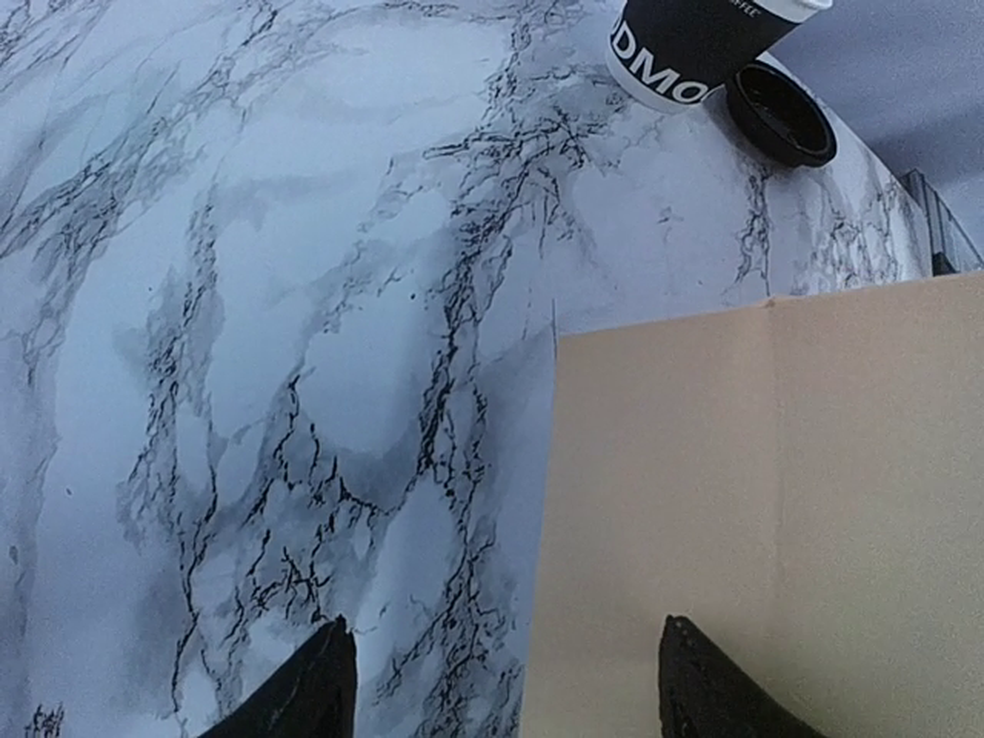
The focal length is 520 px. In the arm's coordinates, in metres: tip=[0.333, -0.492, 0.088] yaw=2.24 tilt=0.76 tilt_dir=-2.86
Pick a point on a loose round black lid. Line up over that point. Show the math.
Loose round black lid: pixel (780, 113)
Going straight down, the gripper lands at: (431, 597)
Error right in the image ≈ 0.229 m
Error up in the image ≈ 0.279 m
Image right, in the arm's axes = (cos(yaw), sin(yaw)) = (cos(2.24), sin(2.24)) = (-0.620, 0.784)
Image up, in the arm's axes = (-sin(yaw), cos(yaw)) = (-0.784, -0.620)
Move = error right × image right + error up × image up = 0.229 × (-0.620, 0.784) + 0.279 × (-0.784, -0.620) = (-0.361, 0.007) m
New position = tip + move = (0.333, -0.492) + (-0.361, 0.007) = (-0.028, -0.485) m
Length of the move = √((-0.361)² + 0.007²) = 0.361 m
Lined up before moving (within 0.02 m)? 0.361 ≥ 0.02, so no
